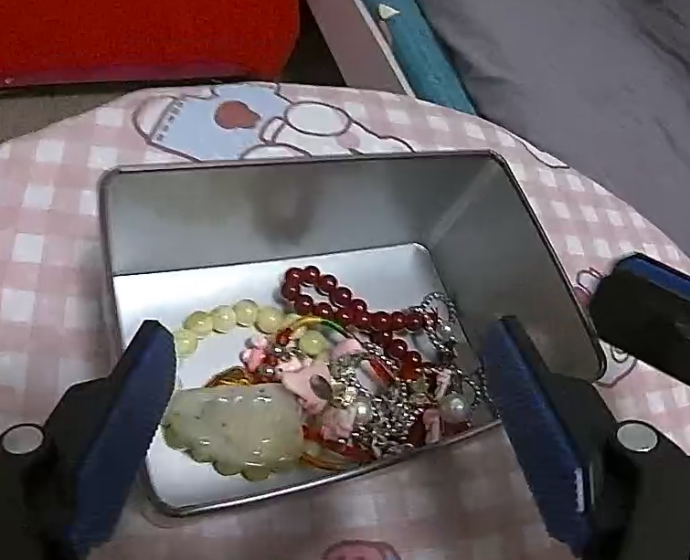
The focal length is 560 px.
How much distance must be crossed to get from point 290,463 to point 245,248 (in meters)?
0.08

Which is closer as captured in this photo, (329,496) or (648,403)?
(329,496)

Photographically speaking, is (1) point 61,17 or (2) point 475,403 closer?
(2) point 475,403

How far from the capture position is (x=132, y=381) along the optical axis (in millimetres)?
96

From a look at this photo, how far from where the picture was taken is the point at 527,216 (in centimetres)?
19.4

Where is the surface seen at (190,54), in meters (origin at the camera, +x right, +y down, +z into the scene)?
(-0.313, -0.448, 1.046)

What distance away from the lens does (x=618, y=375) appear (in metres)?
0.26

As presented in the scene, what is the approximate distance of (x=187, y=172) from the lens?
153 mm

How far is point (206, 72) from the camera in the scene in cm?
110.6

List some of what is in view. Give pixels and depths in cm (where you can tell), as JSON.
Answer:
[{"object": "red bench", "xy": [108, 3], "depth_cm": 85.9}, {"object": "silver metal tin", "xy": [291, 213], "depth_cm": 19.3}, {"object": "pale jade pendant", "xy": [236, 418], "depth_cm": 17.4}, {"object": "green bead bracelet", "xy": [227, 322]}, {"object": "grey quilt", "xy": [583, 48], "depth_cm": 86.0}, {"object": "red bead bracelet", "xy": [355, 304]}]

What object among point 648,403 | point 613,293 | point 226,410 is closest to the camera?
point 613,293

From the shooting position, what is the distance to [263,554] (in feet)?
0.56

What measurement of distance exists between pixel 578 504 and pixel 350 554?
0.13m

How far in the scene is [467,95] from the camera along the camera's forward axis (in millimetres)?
795

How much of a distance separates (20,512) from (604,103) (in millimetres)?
915

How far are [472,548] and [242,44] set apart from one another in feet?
3.56

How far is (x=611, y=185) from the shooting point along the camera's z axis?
706 mm

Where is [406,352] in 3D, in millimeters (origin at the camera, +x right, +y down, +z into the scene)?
(24, 28, 219)
